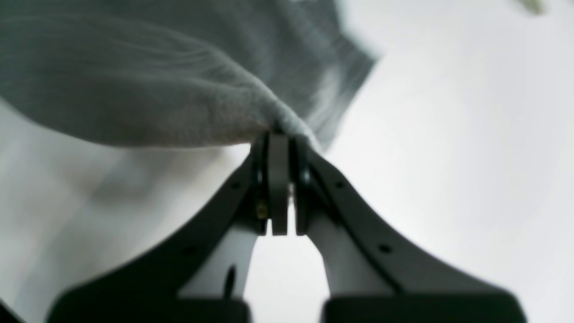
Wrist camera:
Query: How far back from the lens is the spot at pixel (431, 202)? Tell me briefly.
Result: Estimated at 0.275 m.
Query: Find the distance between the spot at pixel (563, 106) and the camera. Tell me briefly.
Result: It's about 0.297 m away.
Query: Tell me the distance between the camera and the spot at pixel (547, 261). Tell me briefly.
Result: Around 0.263 m.
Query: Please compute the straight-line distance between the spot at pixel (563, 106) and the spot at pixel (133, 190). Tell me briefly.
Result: Looks like 0.523 m.
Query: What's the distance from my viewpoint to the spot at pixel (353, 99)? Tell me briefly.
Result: Close to 0.288 m.
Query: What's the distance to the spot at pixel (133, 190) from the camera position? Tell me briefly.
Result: 0.273 m from the camera.
